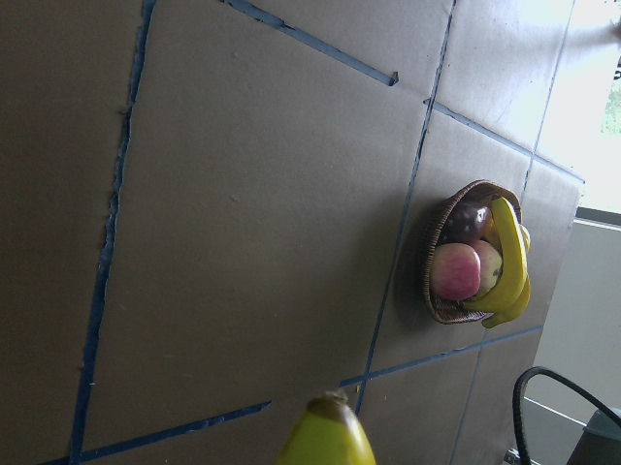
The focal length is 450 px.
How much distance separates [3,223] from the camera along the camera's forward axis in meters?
0.29

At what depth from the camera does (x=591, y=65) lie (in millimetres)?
1013

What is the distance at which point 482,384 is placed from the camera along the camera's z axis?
985mm

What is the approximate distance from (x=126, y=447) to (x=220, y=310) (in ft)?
0.47

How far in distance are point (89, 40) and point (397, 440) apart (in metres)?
0.72

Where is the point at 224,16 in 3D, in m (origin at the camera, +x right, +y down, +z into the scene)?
(-0.071, -0.179, 0.370)

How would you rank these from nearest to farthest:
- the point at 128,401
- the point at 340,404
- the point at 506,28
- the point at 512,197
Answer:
the point at 340,404 < the point at 128,401 < the point at 506,28 < the point at 512,197

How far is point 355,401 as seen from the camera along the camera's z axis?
0.64 meters

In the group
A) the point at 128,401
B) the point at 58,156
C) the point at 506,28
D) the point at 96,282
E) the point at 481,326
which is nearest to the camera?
the point at 58,156

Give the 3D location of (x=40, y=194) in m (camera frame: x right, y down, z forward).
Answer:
(-0.184, -0.028, 0.306)

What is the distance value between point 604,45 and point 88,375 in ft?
4.04

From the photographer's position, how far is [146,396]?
1.308 ft

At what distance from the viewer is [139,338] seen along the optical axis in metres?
0.38

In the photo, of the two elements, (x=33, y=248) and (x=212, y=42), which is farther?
(x=212, y=42)

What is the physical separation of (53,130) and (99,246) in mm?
89

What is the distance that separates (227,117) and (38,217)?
0.17 meters

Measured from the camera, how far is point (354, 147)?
1.700 feet

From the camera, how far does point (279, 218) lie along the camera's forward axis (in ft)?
1.52

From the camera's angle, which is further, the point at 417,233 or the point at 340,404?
the point at 417,233

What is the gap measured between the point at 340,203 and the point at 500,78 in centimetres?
40.1

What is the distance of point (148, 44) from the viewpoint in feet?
1.09

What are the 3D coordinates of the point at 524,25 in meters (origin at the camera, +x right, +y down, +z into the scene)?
(0.351, -0.346, 0.741)

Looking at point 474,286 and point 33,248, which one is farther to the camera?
point 474,286
